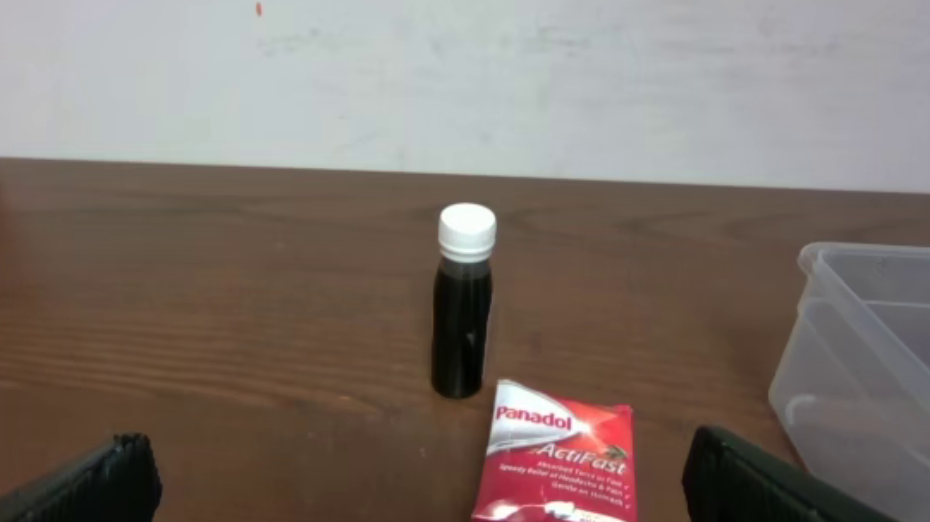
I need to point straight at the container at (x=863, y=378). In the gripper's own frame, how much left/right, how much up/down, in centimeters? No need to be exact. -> right 21 centimeters; down 9 centimeters
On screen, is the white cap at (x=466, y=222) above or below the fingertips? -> above
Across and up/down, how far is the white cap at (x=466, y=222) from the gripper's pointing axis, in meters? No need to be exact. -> right 0.03 meters; down 0.04 meters
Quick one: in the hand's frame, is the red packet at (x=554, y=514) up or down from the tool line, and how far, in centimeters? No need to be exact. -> down 12 centimeters
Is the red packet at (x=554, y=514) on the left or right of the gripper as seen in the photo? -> right
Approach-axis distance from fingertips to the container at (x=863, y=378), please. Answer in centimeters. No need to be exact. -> 13 centimeters
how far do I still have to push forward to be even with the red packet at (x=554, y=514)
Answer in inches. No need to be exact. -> 4 inches
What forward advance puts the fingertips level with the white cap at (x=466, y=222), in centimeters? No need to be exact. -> 20 centimeters
